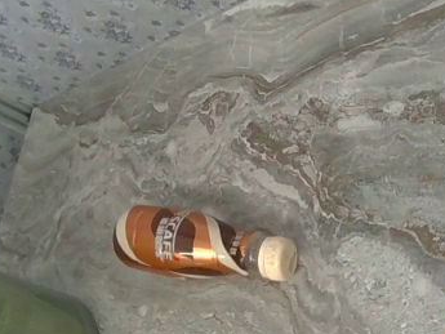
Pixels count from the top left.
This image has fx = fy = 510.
How far should the hand move laterally to line up with the brown bottle at (195, 242)?
Left: 0.1 cm.
how far till the fingertips are even with the brown bottle at (195, 242)
~25.7 cm.
